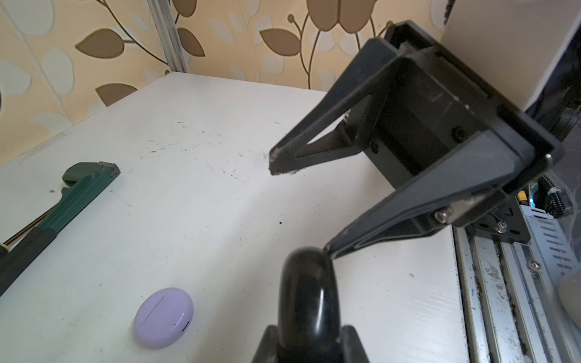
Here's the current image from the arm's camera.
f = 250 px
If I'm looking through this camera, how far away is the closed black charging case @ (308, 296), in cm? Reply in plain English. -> Seen from the camera, the closed black charging case @ (308, 296) lies at a depth of 7.7 cm.
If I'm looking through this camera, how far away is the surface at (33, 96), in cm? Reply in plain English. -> Seen from the camera, the surface at (33, 96) lies at a depth of 51.5 cm.
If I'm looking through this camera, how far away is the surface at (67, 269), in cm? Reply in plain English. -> Seen from the camera, the surface at (67, 269) lies at a depth of 30.1 cm.
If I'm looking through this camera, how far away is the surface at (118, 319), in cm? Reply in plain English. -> Seen from the camera, the surface at (118, 319) lies at a depth of 25.4 cm.
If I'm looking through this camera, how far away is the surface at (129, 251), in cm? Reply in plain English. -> Seen from the camera, the surface at (129, 251) lies at a depth of 31.3 cm.
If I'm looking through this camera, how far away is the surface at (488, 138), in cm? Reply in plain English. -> Seen from the camera, the surface at (488, 138) lies at a depth of 9.4 cm.
